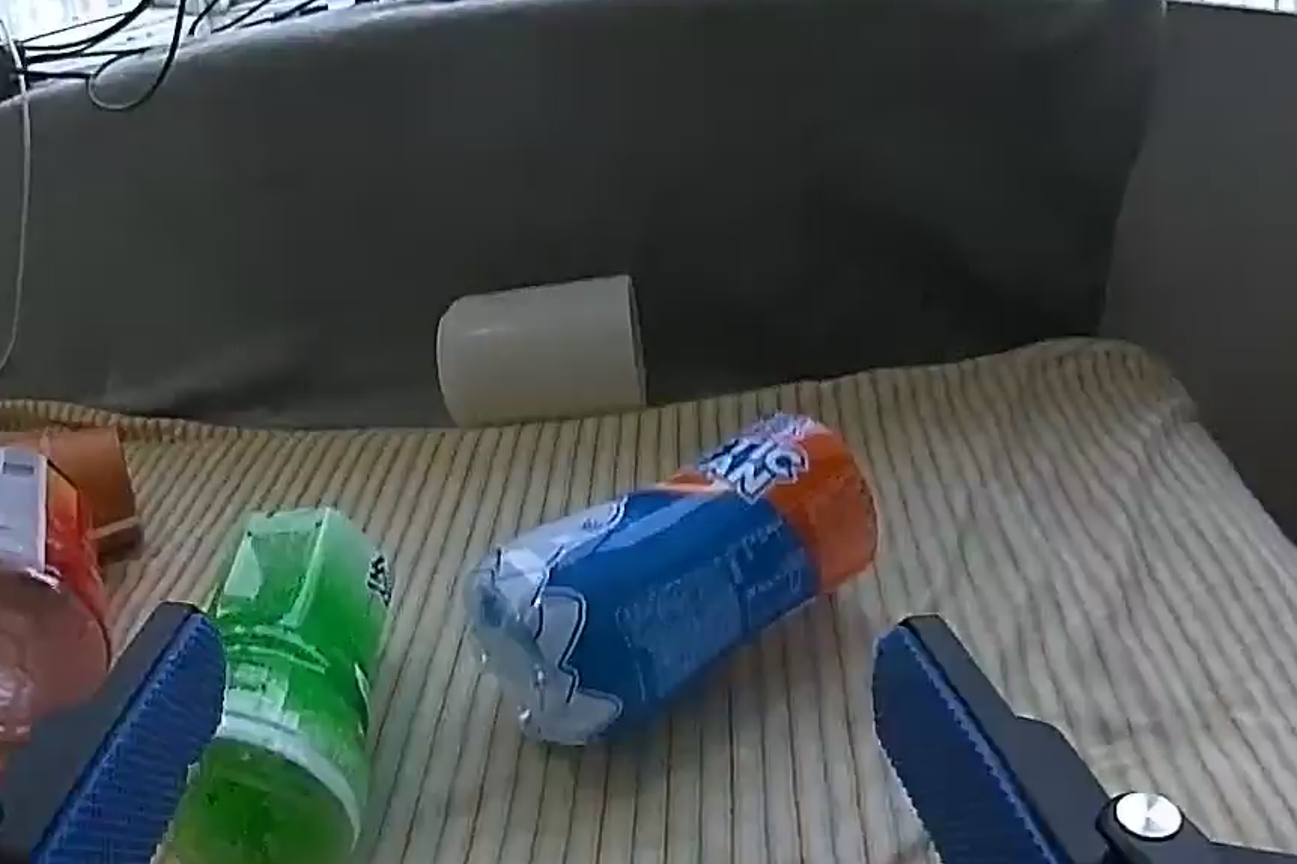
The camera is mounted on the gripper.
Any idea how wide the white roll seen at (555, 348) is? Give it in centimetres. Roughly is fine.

around 6cm

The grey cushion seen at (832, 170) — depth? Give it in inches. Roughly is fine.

around 17in

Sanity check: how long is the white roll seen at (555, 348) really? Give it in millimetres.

around 100mm

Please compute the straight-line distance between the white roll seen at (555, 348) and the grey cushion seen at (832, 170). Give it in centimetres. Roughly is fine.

around 17cm

